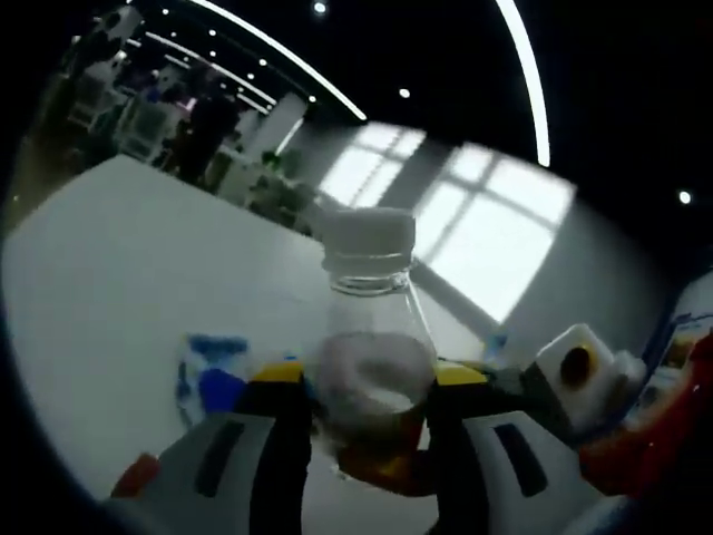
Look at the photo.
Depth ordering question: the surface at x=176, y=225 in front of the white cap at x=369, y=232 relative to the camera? No.
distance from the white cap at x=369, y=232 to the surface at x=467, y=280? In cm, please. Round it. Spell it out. Two hundred sixty-two centimetres.
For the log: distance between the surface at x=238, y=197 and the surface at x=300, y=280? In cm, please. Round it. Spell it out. Two hundred sixty-one centimetres.
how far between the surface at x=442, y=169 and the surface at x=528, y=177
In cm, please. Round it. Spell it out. One hundred twenty-one centimetres.
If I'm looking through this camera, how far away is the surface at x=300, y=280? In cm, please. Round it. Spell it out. Seventy-one centimetres.
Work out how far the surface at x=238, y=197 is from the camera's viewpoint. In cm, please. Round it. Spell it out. Two hundred sixty-nine centimetres.
